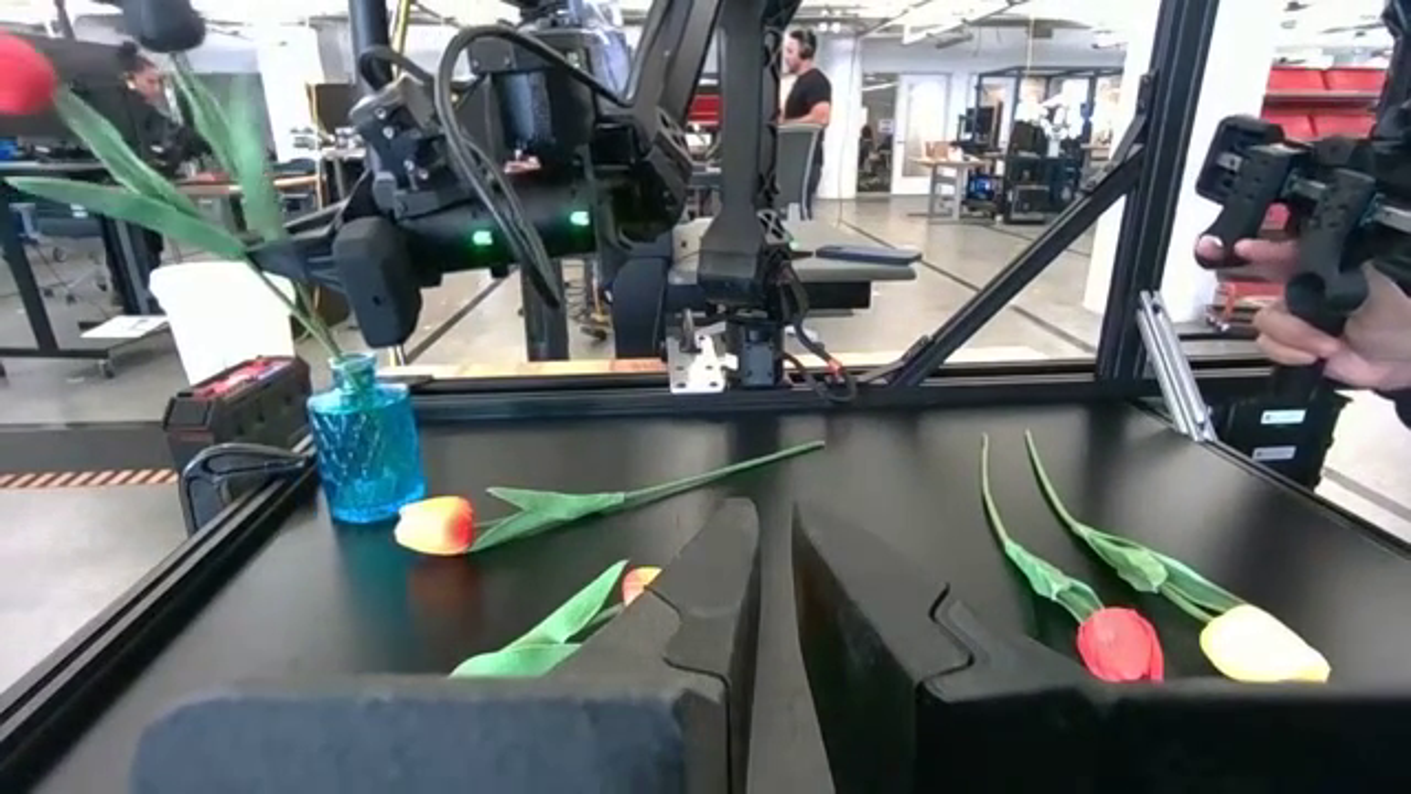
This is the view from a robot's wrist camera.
How much length does the blue vase have? (in cm) Round it. Return JSON. -> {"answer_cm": 11}
Camera-to-blue vase range? (in cm) Round it. Return JSON. -> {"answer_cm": 46}
